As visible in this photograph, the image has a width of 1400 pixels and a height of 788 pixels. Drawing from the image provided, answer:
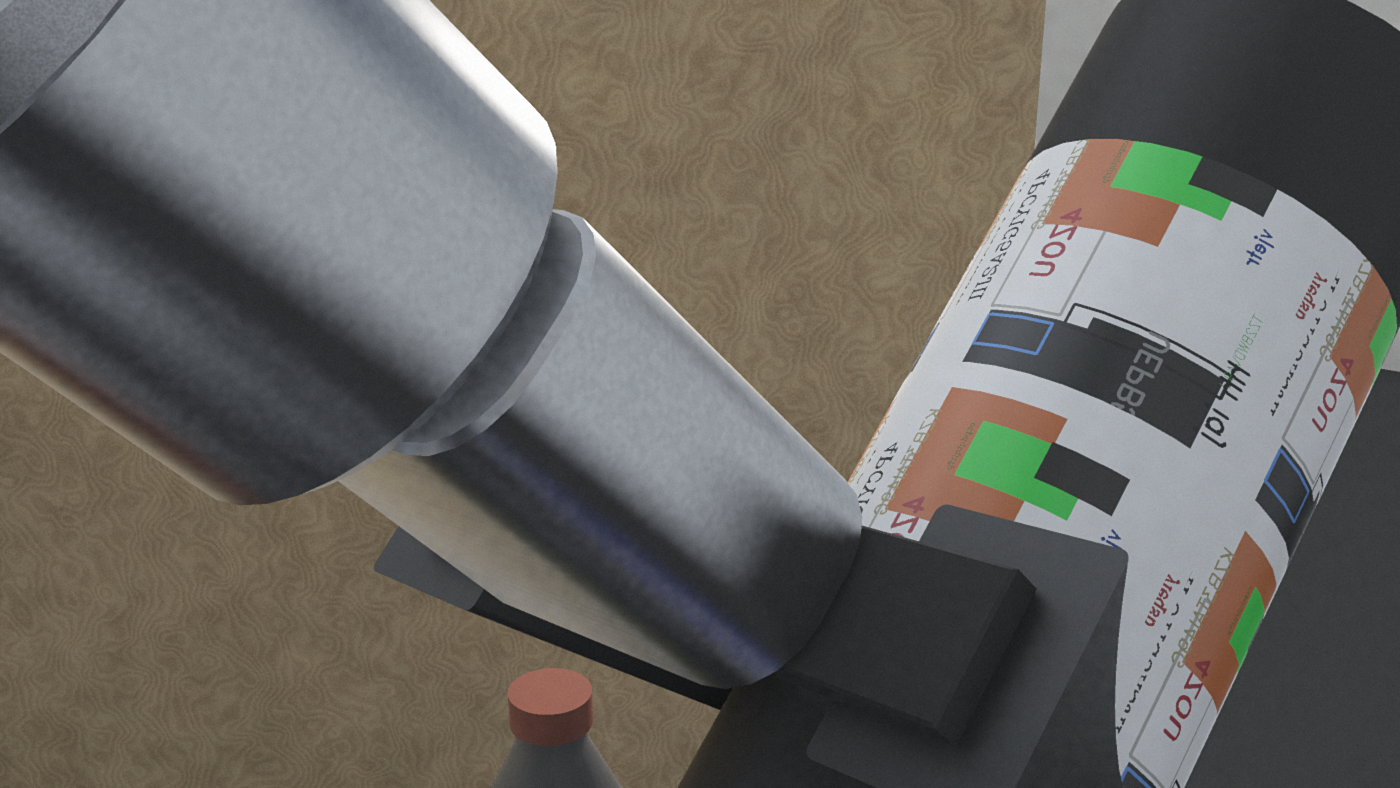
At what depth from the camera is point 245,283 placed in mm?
172

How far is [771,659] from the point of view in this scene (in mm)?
221

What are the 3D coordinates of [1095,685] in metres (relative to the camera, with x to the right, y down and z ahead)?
(0.051, 0.038, 0.224)

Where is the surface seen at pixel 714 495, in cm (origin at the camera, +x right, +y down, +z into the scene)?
(0.2, 1.2, 20.7)

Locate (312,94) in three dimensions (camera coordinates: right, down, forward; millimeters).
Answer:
(-38, -30, 170)

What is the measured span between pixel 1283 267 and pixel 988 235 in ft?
0.184

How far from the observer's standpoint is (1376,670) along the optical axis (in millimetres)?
2658

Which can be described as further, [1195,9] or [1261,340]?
[1195,9]

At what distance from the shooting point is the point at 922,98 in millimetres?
912

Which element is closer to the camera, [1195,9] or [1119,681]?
[1119,681]

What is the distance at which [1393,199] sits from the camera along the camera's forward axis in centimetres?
30.3

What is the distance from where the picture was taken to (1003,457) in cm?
28.4

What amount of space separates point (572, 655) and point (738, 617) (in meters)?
0.839

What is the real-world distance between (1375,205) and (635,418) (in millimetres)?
166

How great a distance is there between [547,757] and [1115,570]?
1.408 feet

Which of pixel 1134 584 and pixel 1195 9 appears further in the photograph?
pixel 1195 9

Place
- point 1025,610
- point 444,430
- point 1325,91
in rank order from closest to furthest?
1. point 444,430
2. point 1025,610
3. point 1325,91

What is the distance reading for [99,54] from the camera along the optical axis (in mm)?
156

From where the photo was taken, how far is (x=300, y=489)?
0.192m

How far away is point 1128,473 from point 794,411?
702 millimetres

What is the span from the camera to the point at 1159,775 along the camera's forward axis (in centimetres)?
27.9

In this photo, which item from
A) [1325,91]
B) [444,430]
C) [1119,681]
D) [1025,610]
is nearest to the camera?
[444,430]

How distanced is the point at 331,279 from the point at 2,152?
0.034 meters
